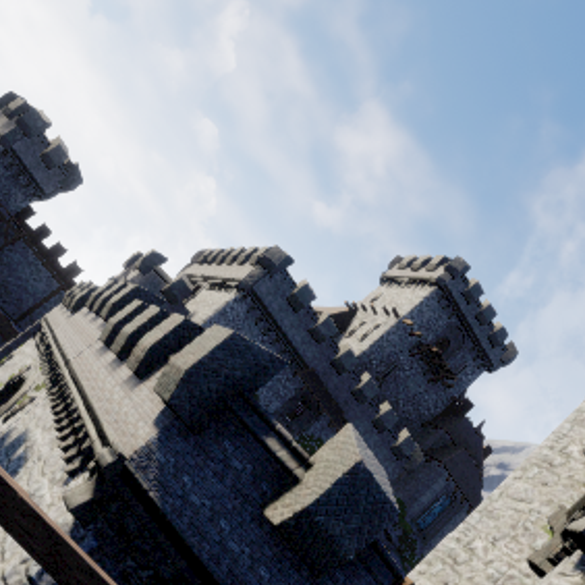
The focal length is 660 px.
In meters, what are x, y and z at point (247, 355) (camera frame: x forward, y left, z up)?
(12.48, 0.85, -1.27)

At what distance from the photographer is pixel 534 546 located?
15060mm

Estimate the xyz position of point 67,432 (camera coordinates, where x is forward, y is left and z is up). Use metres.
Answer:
(17.16, 5.94, -3.79)

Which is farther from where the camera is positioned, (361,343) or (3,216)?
(361,343)

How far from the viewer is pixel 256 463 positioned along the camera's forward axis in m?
11.7

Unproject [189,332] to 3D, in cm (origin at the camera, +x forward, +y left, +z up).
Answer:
(1614, 251, -109)

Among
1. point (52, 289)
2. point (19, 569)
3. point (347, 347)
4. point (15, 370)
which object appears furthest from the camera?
point (52, 289)

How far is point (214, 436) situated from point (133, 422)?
89.3 inches

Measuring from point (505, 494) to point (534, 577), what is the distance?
9.65 feet

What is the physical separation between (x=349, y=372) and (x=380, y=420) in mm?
4634

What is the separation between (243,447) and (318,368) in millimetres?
37220

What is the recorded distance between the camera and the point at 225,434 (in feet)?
39.7

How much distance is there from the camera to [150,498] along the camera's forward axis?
1160 cm

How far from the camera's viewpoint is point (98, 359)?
20697 mm

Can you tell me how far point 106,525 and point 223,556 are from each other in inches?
97.8

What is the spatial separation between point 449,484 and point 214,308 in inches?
985

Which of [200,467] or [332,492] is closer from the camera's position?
[332,492]

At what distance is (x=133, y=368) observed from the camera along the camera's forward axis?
52.0 feet

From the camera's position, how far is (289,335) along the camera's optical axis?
47906mm

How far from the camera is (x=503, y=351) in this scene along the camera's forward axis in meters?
62.3

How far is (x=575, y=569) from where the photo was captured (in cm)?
1002

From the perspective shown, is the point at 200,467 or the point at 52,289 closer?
the point at 200,467

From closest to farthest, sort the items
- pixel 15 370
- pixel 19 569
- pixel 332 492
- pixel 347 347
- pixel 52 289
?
pixel 332 492, pixel 19 569, pixel 15 370, pixel 347 347, pixel 52 289
